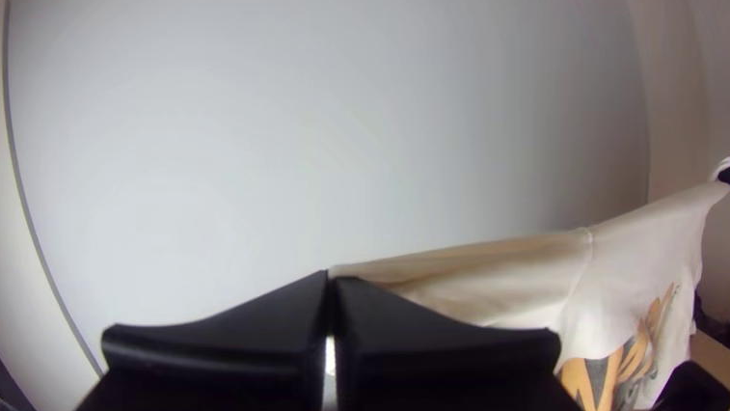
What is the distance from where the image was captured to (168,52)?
14.85 inches

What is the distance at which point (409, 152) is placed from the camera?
17.87 inches

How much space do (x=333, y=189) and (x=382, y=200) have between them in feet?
0.23

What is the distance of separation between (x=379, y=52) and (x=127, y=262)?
51.5 centimetres

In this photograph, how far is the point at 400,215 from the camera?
475 millimetres

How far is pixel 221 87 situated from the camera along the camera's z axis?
0.40 m

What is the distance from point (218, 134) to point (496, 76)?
1.341 feet

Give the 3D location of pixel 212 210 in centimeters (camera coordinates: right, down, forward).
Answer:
(-21.7, 0.9, 44.2)

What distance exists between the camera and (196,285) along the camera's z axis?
1.530 ft

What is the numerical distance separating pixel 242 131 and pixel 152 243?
0.766 ft

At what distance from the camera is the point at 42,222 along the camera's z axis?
403mm

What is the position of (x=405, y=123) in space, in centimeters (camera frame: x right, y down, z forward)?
(5.7, -11.2, 44.3)

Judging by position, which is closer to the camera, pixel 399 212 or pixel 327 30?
pixel 327 30

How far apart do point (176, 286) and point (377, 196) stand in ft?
1.15

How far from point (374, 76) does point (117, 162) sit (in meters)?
0.41

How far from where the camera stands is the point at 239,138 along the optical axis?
422 millimetres

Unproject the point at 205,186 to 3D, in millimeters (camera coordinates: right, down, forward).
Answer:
(-224, -26, 432)

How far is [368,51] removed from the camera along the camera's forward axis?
1.354ft

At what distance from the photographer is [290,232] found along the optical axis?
46.2 centimetres
